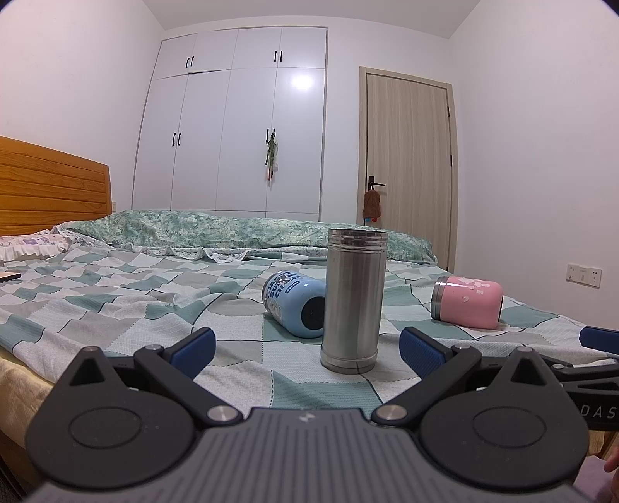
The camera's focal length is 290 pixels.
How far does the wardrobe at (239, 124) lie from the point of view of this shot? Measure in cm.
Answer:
~213.0 centimetres
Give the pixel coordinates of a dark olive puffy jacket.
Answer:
I can't spot any dark olive puffy jacket.
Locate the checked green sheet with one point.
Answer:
(115, 309)
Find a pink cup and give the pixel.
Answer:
(468, 302)
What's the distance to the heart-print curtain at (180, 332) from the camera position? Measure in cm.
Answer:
I don't see any heart-print curtain in this image.
